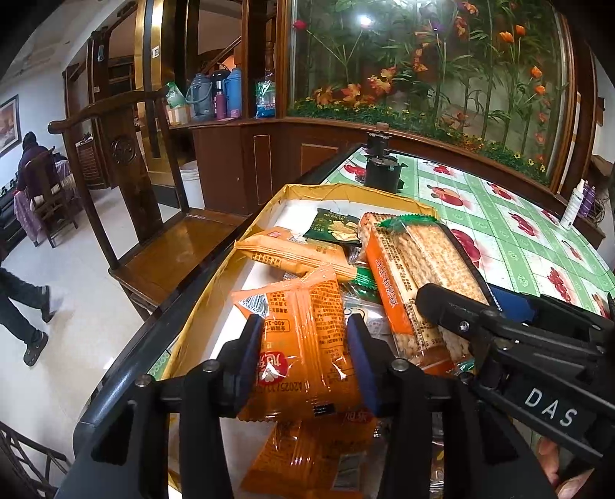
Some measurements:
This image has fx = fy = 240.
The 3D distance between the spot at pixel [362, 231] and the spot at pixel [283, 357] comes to 11 cm.
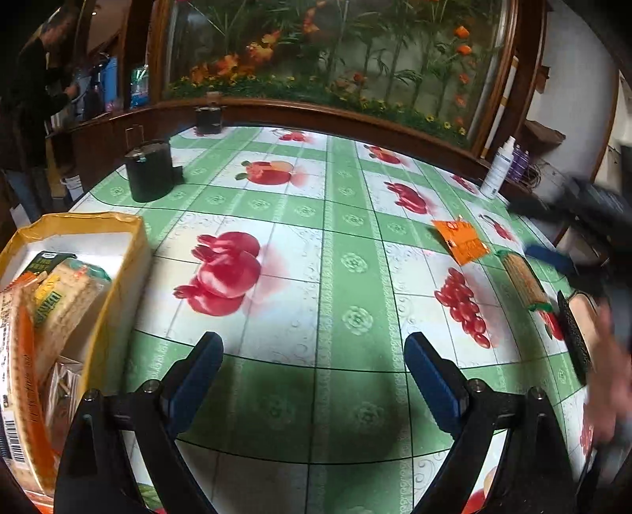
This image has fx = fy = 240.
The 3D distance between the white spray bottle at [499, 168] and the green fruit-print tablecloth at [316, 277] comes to 55 cm.
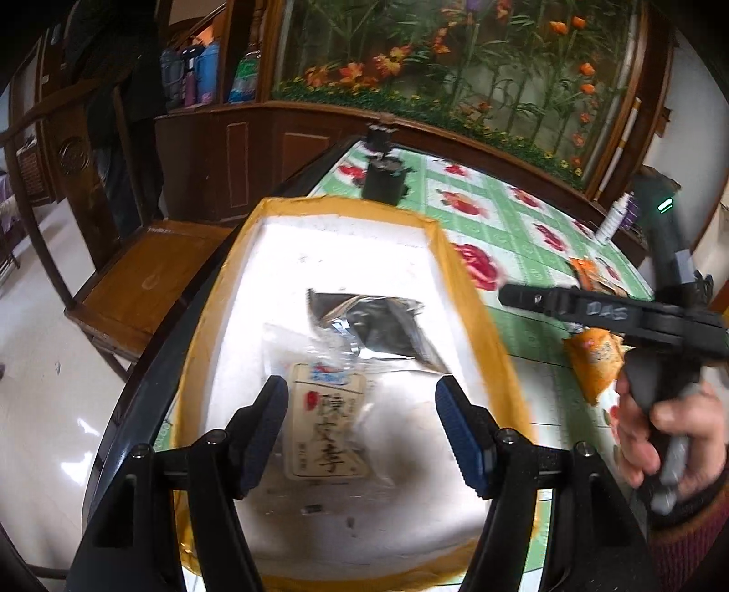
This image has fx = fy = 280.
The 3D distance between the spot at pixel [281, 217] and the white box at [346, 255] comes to 8 cm.
